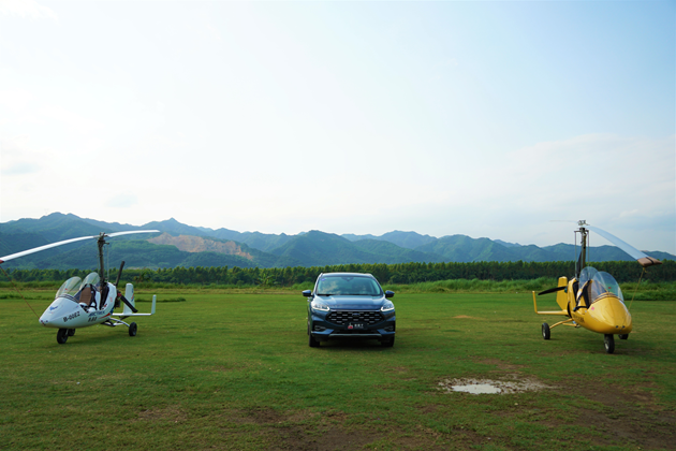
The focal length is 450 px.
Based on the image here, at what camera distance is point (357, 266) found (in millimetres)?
68938

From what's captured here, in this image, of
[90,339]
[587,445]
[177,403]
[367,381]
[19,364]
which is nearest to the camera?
[587,445]

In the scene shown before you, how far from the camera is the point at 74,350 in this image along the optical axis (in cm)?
1073

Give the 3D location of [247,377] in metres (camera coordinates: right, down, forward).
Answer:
(-1.53, 2.56, 7.61)

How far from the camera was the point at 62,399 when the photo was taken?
6254mm

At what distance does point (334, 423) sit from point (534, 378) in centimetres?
415

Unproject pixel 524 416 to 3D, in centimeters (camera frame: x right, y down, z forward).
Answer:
(231, 236, 560)

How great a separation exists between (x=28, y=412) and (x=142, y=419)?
1539 mm

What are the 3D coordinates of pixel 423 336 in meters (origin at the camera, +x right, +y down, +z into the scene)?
(2.43, 3.17, 12.87)

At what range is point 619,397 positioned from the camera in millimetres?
6504

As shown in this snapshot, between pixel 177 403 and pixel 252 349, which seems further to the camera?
pixel 252 349

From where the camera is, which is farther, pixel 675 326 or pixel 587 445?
pixel 675 326

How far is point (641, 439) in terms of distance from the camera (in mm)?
4855

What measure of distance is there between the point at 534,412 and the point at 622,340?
821 cm

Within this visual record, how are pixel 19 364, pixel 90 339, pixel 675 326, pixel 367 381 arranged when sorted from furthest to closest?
pixel 675 326 → pixel 90 339 → pixel 19 364 → pixel 367 381

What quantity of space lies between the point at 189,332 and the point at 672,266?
8414 centimetres

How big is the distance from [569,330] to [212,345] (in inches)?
439

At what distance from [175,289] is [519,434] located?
5655cm

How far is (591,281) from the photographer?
35.8 feet

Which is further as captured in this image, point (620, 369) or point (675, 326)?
point (675, 326)

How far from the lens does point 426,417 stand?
5520 mm

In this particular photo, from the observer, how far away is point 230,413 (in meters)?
5.64

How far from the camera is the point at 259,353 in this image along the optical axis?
9930mm
